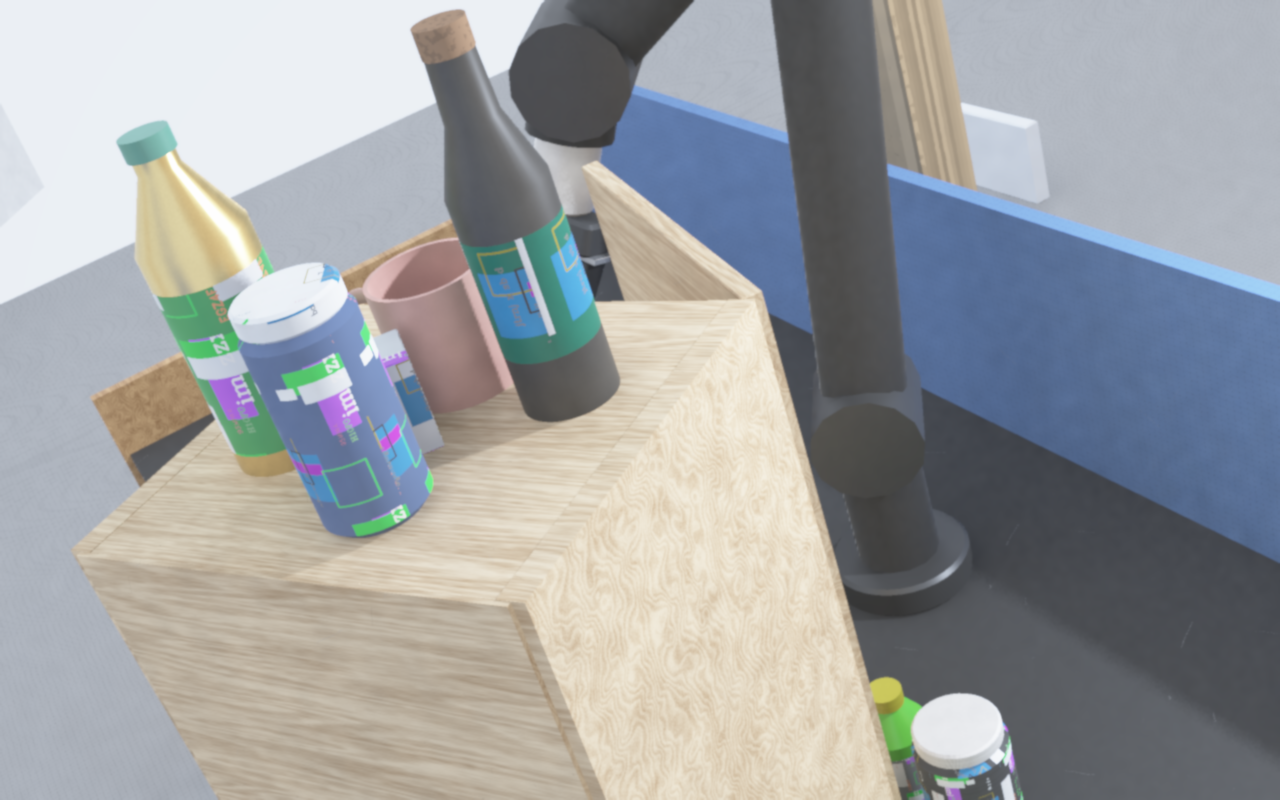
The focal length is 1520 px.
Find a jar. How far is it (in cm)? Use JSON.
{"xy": [963, 751], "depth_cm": 115.8}
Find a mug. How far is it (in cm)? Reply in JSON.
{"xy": [438, 324], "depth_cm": 88.4}
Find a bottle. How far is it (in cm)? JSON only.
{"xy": [515, 235], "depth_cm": 80.8}
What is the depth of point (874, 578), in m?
1.54
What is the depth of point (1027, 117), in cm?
407.6
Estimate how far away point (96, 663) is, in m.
3.10
